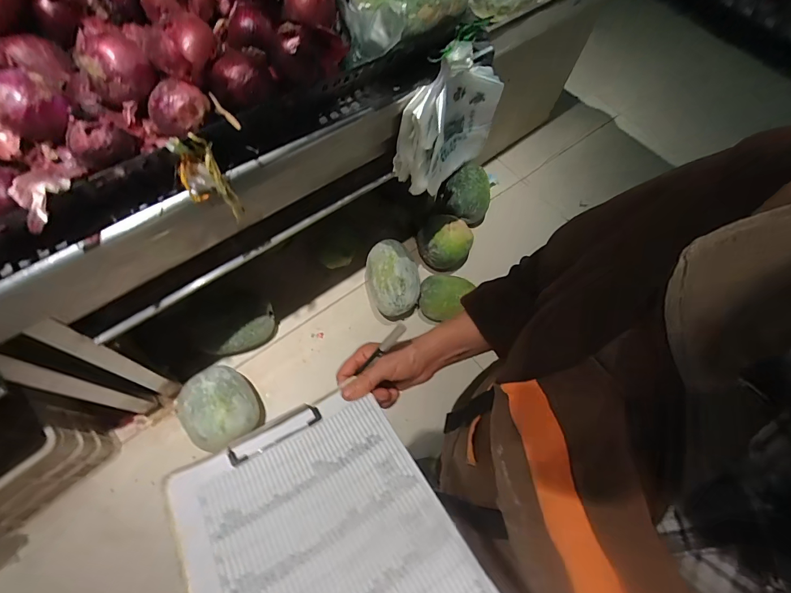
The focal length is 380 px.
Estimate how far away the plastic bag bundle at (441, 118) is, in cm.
98.4
